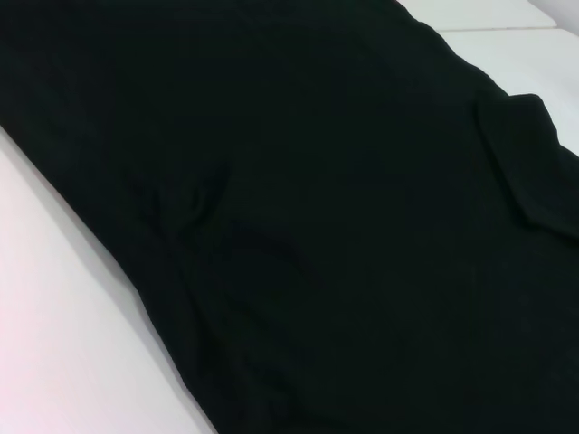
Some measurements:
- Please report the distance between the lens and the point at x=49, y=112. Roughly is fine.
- 32 centimeters
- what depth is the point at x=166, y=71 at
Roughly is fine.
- 39 centimeters
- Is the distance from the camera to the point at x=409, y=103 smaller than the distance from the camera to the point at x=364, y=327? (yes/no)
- No
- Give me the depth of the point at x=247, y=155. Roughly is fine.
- 35 centimeters
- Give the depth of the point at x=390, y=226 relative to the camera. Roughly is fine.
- 35 centimeters
